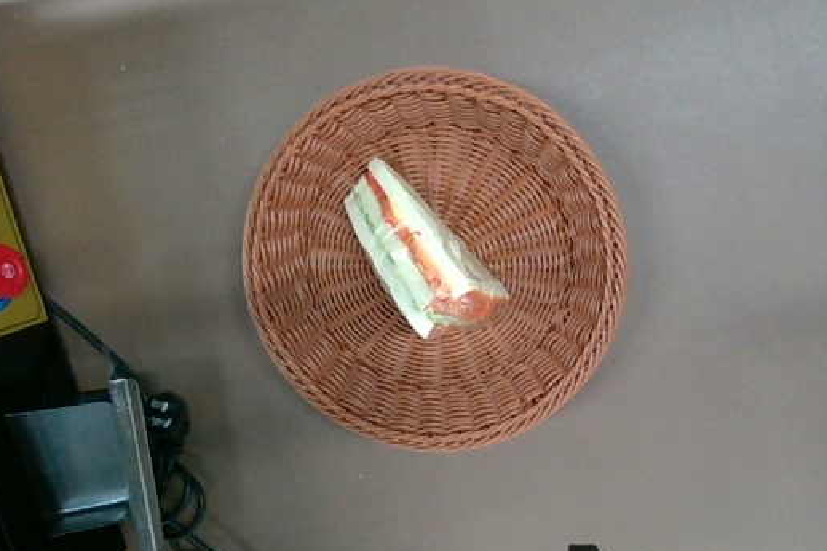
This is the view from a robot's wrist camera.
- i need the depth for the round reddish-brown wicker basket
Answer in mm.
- roughly 495mm
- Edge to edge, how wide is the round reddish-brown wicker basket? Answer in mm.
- roughly 293mm
